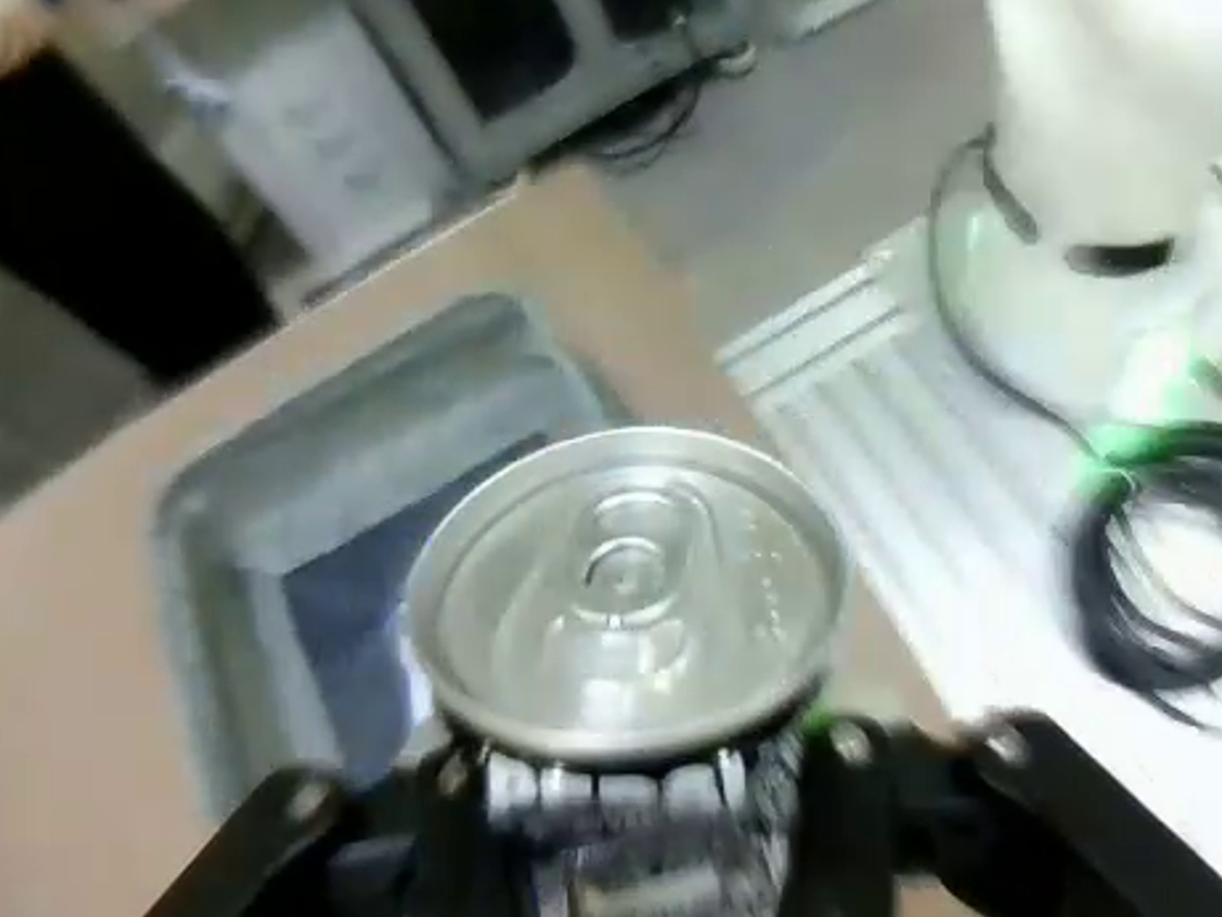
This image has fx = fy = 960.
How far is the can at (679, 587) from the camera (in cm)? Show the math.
Real span ≈ 5.1 cm
Endpoints: (414, 650), (845, 548)
Apparent span = √((845 − 414)² + (650 − 548)²) = 443 px
Distance = focal length × real span / apparent span = 960 × 5.1 / 443 = 11.1 cm
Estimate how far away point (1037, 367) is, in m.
0.517
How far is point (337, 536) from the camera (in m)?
0.481
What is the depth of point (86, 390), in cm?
180.3
